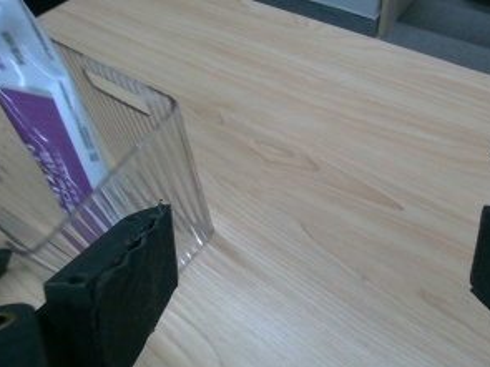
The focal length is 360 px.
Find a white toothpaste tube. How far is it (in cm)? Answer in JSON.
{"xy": [29, 78], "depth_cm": 18.6}
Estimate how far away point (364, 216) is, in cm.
26.3
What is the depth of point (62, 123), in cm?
19.0
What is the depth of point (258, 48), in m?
0.381
